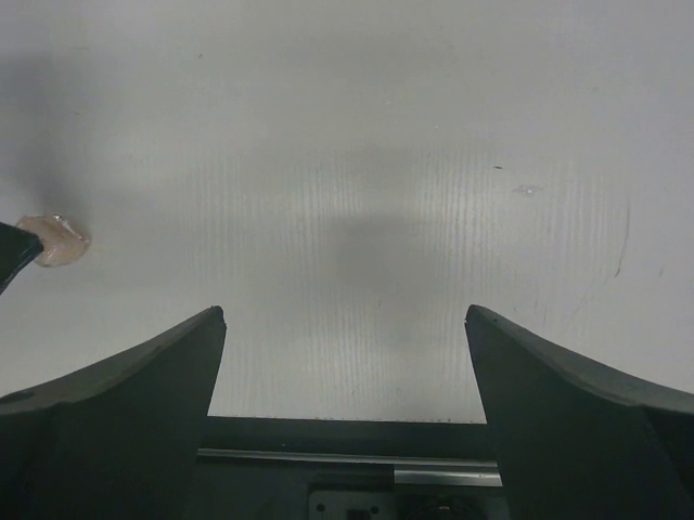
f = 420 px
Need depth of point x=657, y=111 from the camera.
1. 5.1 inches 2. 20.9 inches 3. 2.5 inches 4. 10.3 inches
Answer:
4. 10.3 inches
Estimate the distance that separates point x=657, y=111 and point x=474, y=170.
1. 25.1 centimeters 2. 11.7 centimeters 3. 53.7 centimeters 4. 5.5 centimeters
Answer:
2. 11.7 centimeters
